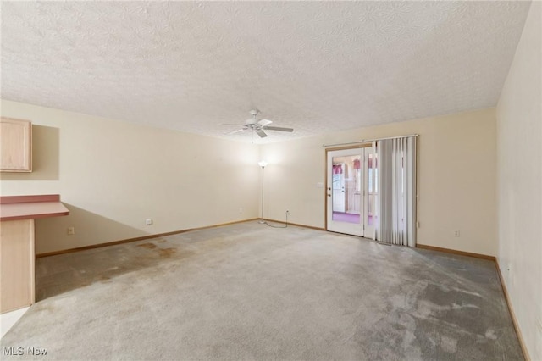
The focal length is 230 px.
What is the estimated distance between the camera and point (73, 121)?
4.10 metres

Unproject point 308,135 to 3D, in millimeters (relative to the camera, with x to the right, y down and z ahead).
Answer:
(976, -1173, 5973)

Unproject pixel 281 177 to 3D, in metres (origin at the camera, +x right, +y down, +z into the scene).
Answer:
(0.32, -0.09, 6.91)

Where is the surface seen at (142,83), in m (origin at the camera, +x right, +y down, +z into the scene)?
(-1.62, -1.22, 2.91)

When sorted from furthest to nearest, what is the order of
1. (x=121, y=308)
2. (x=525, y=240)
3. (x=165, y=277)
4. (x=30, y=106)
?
(x=30, y=106), (x=165, y=277), (x=121, y=308), (x=525, y=240)

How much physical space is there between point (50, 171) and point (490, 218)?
24.2 ft

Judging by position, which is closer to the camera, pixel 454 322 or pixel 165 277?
pixel 454 322

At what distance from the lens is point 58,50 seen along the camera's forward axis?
218cm

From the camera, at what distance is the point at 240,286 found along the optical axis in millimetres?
2809

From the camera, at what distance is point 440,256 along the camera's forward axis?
393 centimetres

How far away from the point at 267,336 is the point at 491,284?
2.93 m

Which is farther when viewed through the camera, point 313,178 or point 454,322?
point 313,178

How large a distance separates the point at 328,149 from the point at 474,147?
2799 millimetres

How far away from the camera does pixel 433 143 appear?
14.2ft

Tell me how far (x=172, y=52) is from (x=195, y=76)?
1.63ft

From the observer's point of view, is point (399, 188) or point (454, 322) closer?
point (454, 322)

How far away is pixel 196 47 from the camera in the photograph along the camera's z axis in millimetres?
2123

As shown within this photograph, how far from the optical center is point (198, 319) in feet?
6.99

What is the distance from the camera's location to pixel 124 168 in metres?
4.71

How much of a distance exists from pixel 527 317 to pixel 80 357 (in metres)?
3.29

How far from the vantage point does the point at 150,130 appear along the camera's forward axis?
505cm

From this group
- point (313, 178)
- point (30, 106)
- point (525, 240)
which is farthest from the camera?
point (313, 178)

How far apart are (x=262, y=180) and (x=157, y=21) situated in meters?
5.85
